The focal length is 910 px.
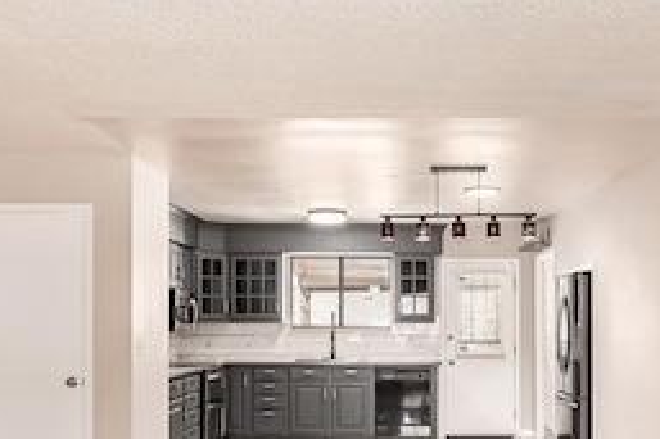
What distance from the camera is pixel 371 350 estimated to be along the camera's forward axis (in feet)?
33.4

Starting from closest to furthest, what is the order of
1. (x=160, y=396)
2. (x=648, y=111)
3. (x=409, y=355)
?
(x=648, y=111)
(x=160, y=396)
(x=409, y=355)

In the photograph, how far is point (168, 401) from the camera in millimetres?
7155

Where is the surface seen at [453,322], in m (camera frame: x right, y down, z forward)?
(1.39, 1.16, 10.10)

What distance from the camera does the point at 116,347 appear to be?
6028 millimetres

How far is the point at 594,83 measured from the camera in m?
4.08

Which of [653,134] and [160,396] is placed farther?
[160,396]

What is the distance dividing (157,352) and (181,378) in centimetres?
98

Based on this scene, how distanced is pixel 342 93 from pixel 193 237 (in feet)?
18.6

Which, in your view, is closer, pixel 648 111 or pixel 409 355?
pixel 648 111

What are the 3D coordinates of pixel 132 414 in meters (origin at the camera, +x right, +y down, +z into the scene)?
(-1.29, 1.29, 5.99)

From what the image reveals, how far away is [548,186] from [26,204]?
3.90 m

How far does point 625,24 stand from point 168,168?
13.2 feet

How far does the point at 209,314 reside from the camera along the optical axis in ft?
33.1

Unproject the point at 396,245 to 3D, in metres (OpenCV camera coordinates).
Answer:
(0.75, 0.30, 10.07)

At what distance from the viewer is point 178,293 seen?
9.04 m

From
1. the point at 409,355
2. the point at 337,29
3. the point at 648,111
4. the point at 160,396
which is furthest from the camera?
the point at 409,355

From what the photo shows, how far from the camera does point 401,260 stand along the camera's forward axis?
10114 millimetres

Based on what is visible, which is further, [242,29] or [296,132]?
[296,132]

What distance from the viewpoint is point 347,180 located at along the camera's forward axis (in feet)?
23.2

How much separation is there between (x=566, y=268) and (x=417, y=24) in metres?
5.61

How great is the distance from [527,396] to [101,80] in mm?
7108

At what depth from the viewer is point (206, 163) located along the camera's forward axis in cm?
637
